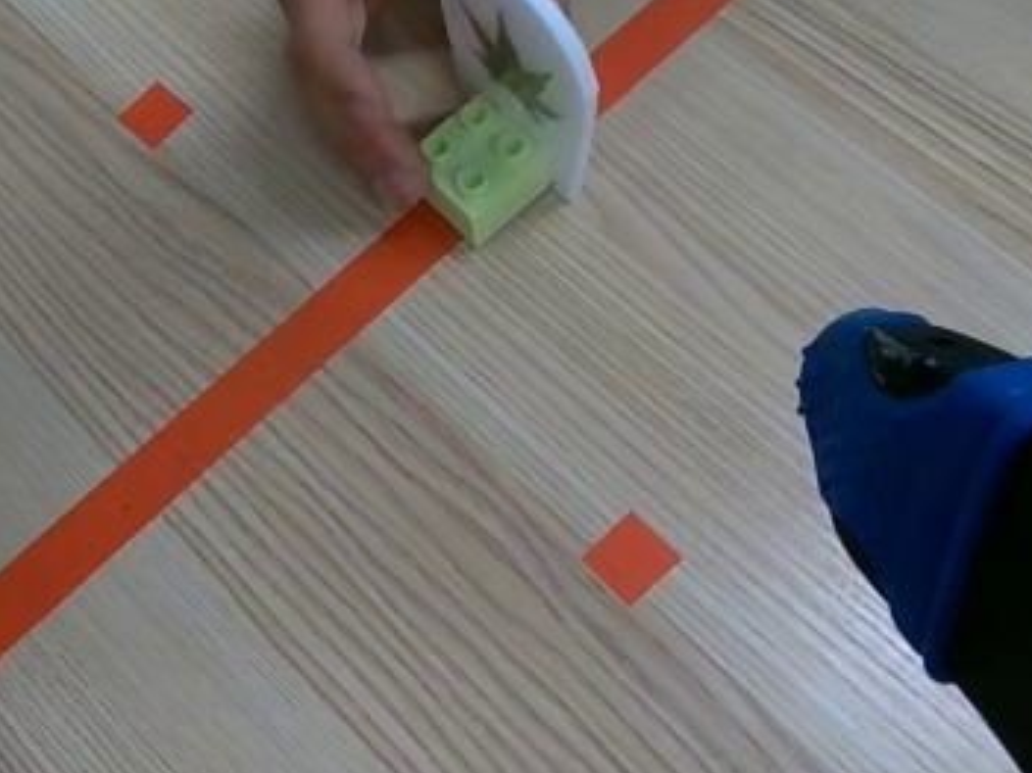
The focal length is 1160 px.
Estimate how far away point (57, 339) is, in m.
0.359
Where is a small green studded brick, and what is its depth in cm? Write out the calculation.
Pixel: (486, 163)
Edges: (435, 207), (527, 129)
Apparent size = sqrt((527 - 435)^2 + (207 - 129)^2) = 121 px
Actual size ≈ 3.7 cm
Distance from the camera = focal length * actual size / apparent size = 1160 * 3.7 / 121 = 35.5 cm
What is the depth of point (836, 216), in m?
0.359
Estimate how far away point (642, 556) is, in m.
0.318
